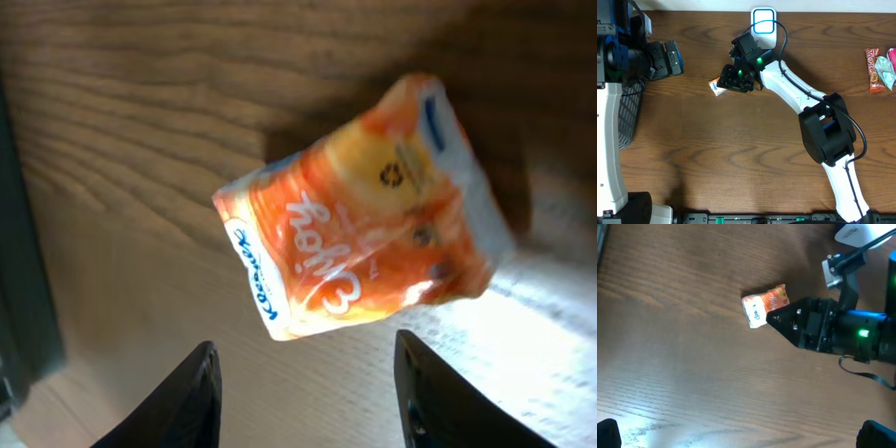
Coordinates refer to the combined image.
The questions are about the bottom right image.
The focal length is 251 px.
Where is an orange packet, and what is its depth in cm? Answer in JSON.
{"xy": [764, 304], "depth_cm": 39.7}
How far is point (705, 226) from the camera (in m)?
0.410
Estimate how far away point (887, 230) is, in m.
0.418
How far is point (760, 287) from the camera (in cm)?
43.2
